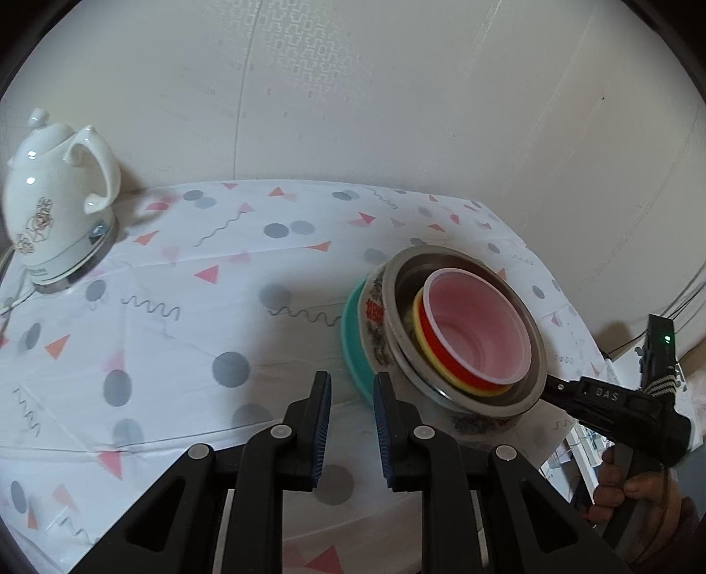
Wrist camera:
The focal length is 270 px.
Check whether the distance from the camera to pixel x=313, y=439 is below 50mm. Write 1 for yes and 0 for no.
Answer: 0
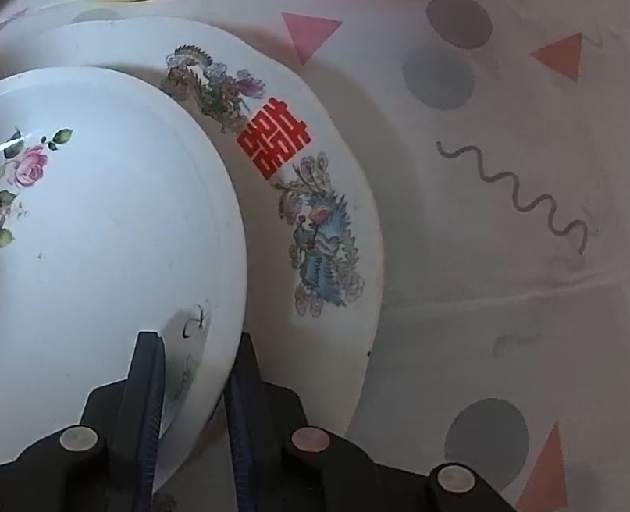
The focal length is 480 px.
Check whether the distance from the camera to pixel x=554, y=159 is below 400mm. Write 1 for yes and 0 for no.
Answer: 1
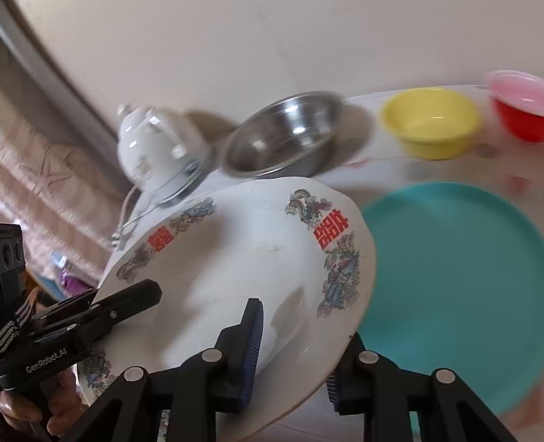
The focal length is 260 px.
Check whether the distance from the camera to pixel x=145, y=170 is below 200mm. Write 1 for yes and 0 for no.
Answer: 0
